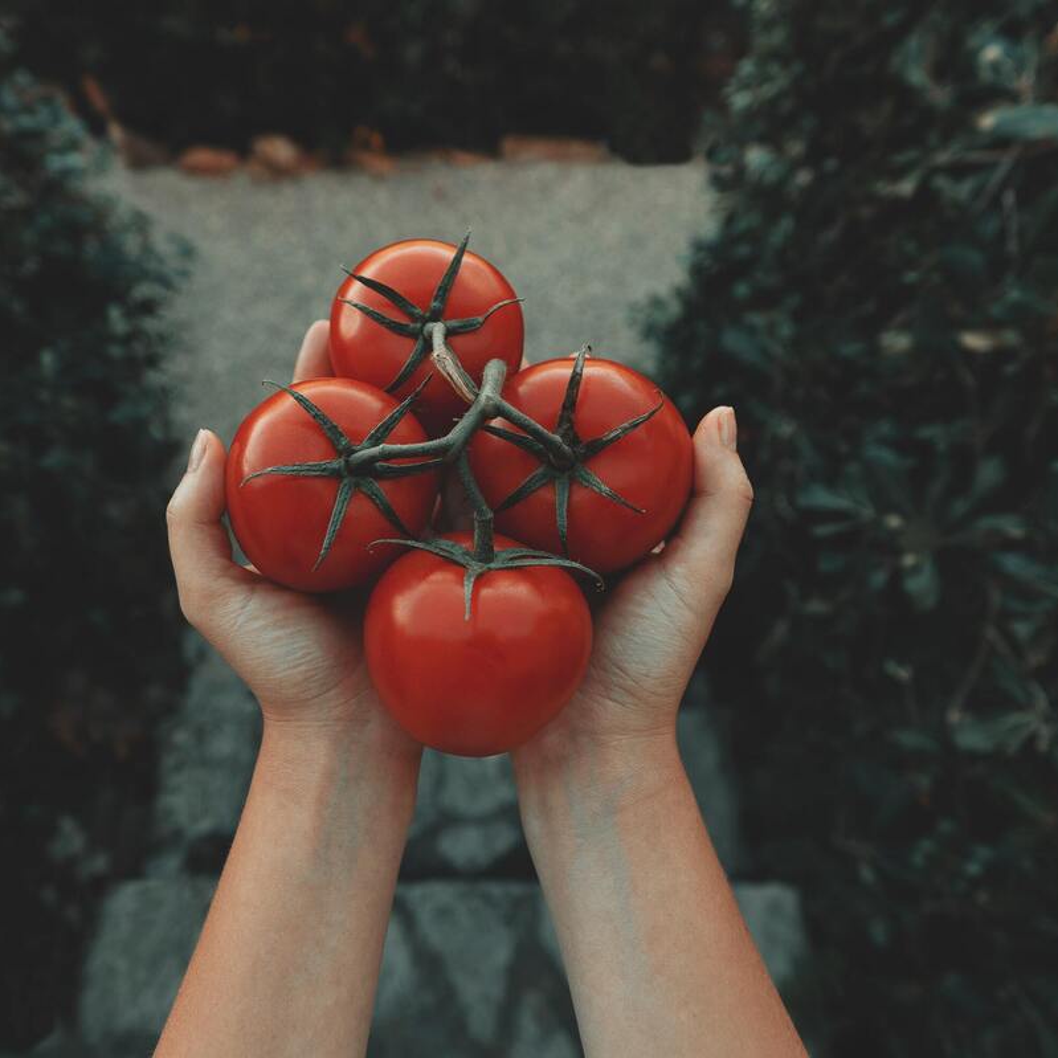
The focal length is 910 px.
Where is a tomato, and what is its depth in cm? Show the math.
Position in the image: (612, 466)
Edge pixels: (482, 431), (686, 499)
Apparent size = sqrt((686 - 482)**2 + (499 - 431)**2) = 215 px
Actual size ~ 7.0 cm
Distance from the camera = focal length * actual size / apparent size = 910 * 7.0 / 215 = 29.6 cm
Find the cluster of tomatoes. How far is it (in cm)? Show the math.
Position in the image: (509, 464)
Edge pixels: (380, 249), (532, 731)
Apparent size = sqrt((532 - 380)**2 + (731 - 249)**2) = 505 px
Actual size ~ 15.9 cm
Distance from the camera = focal length * actual size / apparent size = 910 * 15.9 / 505 = 28.7 cm
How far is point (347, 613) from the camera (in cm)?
33.8
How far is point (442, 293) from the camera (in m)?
0.302
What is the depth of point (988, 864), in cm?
38.5
